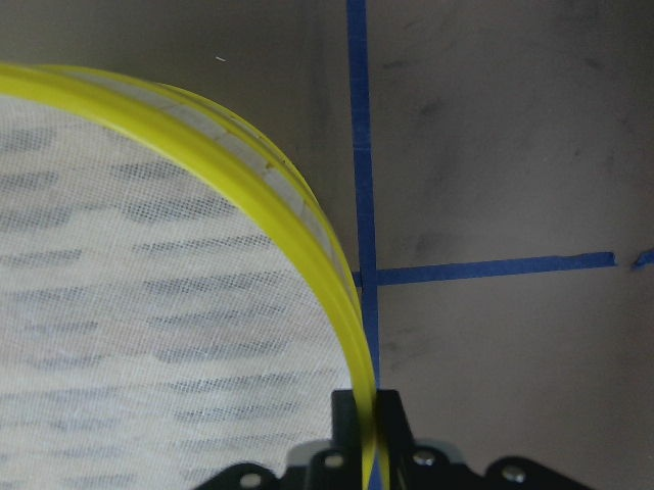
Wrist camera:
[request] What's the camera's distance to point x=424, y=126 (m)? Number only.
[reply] 0.262
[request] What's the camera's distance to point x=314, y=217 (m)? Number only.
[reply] 0.147
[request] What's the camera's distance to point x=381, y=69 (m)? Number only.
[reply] 0.253
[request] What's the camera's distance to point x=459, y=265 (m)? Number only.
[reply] 0.287
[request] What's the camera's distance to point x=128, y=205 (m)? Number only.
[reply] 0.164
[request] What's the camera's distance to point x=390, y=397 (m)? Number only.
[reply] 0.150
